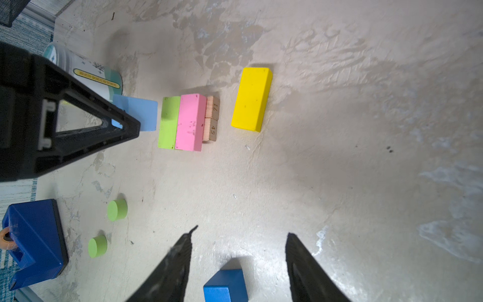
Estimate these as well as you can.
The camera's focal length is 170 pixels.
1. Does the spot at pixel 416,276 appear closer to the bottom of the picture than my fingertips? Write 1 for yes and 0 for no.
1.
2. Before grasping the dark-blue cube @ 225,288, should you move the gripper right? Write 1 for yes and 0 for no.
0
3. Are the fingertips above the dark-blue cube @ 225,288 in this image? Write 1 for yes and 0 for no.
1.
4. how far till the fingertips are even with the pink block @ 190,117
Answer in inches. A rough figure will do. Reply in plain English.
Approx. 5 inches.
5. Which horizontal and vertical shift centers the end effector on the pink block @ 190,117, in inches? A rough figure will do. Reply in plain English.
I'd say 2 inches to the left and 1 inch up.
